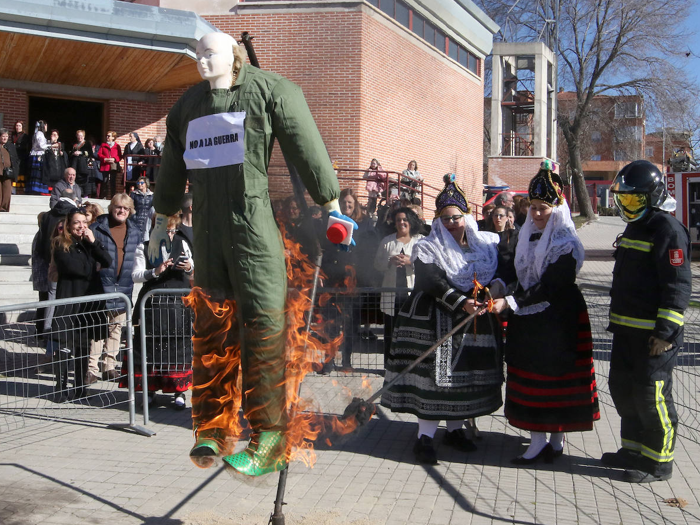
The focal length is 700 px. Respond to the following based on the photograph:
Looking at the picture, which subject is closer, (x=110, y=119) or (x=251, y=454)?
(x=251, y=454)

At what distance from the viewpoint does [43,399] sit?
6391 millimetres

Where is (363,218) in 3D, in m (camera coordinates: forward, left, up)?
(5.75, -0.11, 0.36)

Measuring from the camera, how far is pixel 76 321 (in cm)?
604

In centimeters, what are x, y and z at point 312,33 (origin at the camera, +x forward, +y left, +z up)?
(1740, 92, 567)

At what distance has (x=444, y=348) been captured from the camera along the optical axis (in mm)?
4757

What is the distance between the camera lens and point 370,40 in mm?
17958

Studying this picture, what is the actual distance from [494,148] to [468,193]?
7538 mm

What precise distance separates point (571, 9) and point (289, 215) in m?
35.9

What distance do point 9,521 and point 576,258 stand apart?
361 cm

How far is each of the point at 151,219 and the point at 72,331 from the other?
1.97 m

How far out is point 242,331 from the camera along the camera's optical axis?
3.08 metres

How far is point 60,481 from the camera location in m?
4.36

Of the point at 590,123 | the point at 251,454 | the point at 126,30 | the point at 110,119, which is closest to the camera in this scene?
the point at 251,454

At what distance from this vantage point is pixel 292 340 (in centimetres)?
325

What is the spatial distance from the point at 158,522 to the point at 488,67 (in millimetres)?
36660

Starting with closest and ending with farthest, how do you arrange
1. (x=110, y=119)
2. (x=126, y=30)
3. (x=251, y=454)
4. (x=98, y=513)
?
1. (x=251, y=454)
2. (x=98, y=513)
3. (x=126, y=30)
4. (x=110, y=119)

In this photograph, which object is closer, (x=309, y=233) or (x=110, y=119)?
(x=309, y=233)

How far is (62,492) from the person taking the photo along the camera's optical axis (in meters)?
4.16

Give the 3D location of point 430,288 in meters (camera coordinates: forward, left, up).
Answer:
(4.74, -0.54, -0.18)

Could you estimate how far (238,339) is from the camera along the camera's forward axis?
3225mm

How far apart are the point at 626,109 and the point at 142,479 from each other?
38.0 m
